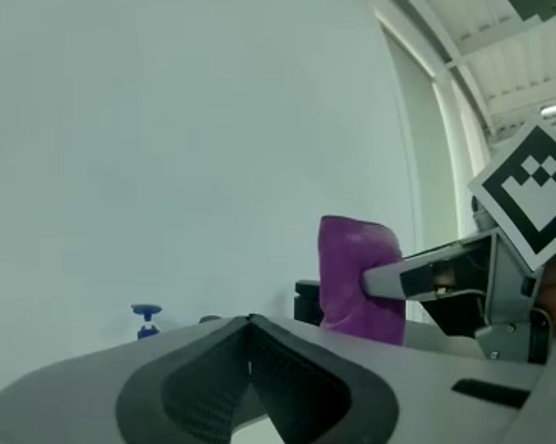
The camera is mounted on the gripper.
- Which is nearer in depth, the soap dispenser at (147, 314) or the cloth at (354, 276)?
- the cloth
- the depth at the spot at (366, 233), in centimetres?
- 21.6 cm
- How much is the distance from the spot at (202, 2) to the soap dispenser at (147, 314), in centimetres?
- 62.0 cm
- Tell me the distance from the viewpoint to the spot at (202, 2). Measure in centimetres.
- 36.3 cm
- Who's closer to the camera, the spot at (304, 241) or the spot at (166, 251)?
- the spot at (166, 251)
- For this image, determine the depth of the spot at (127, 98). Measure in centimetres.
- 28.6 cm
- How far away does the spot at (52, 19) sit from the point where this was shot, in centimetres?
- 19.1 cm
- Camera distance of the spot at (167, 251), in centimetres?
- 32.7 cm
